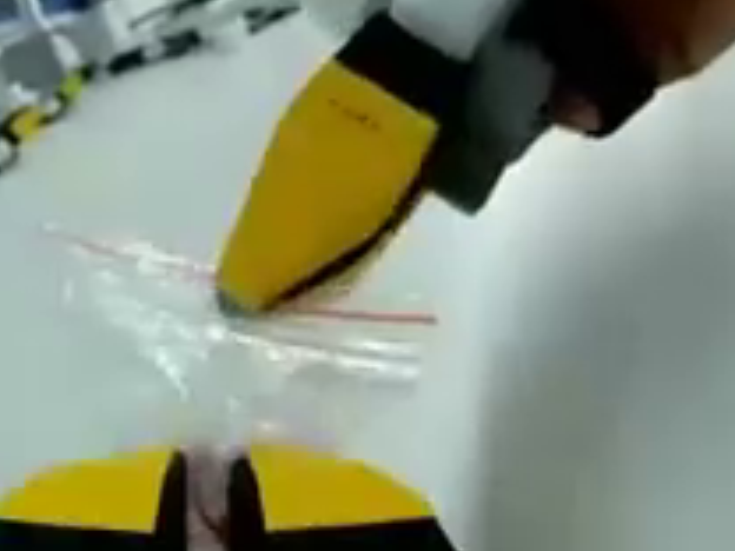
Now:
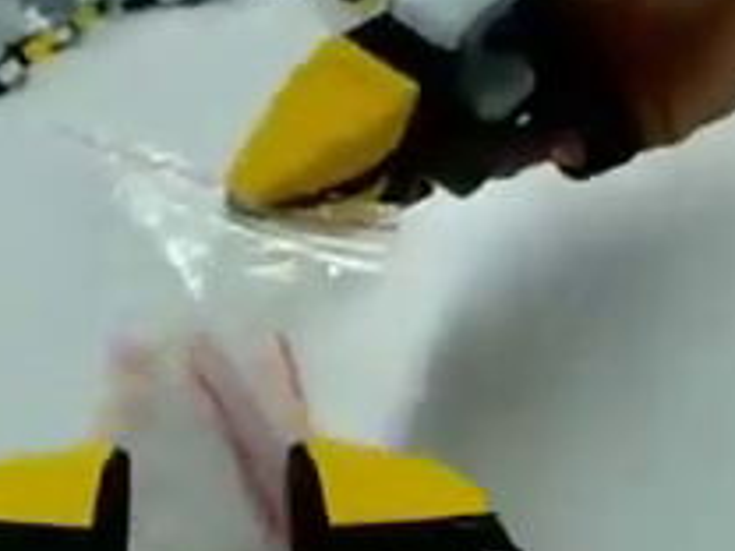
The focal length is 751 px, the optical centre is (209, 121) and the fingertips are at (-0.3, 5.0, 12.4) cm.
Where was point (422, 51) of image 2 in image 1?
[433, 65]
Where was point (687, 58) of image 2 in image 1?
out of view
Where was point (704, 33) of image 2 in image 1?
out of view
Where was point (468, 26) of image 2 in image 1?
[483, 30]
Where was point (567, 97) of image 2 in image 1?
[575, 63]
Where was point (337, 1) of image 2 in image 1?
out of view
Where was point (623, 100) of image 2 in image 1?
[633, 45]
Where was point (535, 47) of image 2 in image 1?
[545, 27]
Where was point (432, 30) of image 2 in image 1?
[442, 37]
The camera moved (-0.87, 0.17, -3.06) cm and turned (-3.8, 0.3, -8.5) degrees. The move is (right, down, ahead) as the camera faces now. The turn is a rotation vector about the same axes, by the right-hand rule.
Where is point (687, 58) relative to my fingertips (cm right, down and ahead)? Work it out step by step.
Match in image 1: out of view, so can't triangulate
Depth ≈ 20.7 cm
Right of the camera ≈ 15.5 cm
Down from the camera ≈ -2.1 cm
From the fingertips = (right, down, depth) − fingertips = (15.5, -2.1, 20.7) − (-0.3, 5.0, 12.4) = (15.8, -7.1, 8.3) cm
Is that point where the fingertips would close? no
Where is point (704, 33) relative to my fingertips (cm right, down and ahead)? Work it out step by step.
Match in image 1: out of view, so can't triangulate
Depth ≈ 20.3 cm
Right of the camera ≈ 16.0 cm
Down from the camera ≈ -2.9 cm
From the fingertips = (right, down, depth) − fingertips = (16.0, -2.9, 20.3) − (-0.3, 5.0, 12.4) = (16.3, -7.9, 7.9) cm
Is that point where the fingertips would close? no
